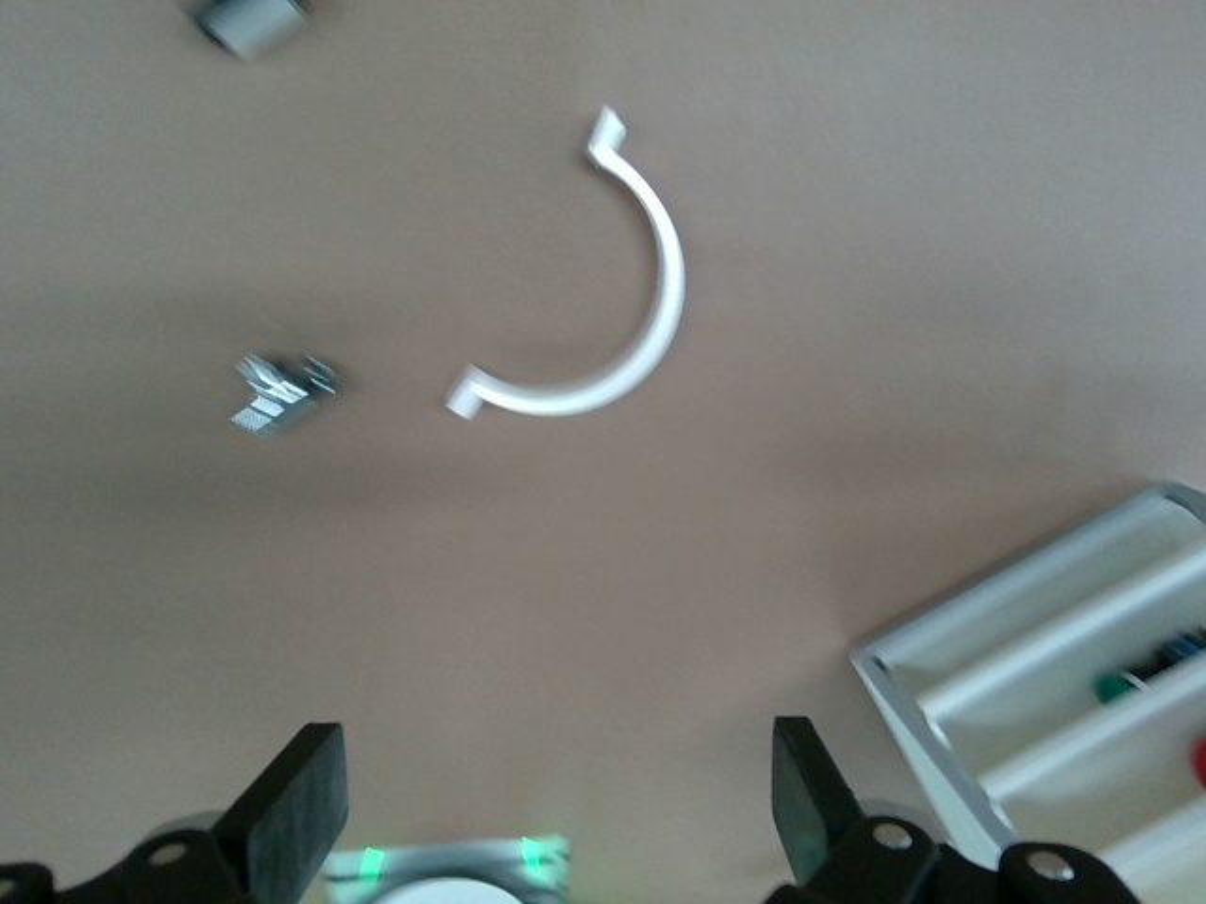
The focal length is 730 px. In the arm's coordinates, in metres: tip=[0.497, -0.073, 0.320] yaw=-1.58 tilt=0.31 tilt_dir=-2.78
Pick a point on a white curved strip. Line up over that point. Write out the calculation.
White curved strip: pixel (588, 394)
Going straight down, the gripper lands at: (532, 375)
Error right in the image ≈ 0.034 m
Error up in the image ≈ -0.011 m
Image right, in the arm's axes = (cos(yaw), sin(yaw)) = (cos(-1.58), sin(-1.58)) = (-0.009, -1.000)
Image up, in the arm's axes = (-sin(yaw), cos(yaw)) = (1.000, -0.009)
Move = error right × image right + error up × image up = 0.034 × (-0.009, -1.000) + (-0.011) × (1.000, -0.009) = (-0.011, -0.034) m
New position = tip + move = (0.497, -0.073) + (-0.011, -0.034) = (0.486, -0.107) m
Length of the move = √((-0.011)² + (-0.034)²) = 0.036 m
Lined up already (within 0.02 m)? 0.036 ≥ 0.02, so no
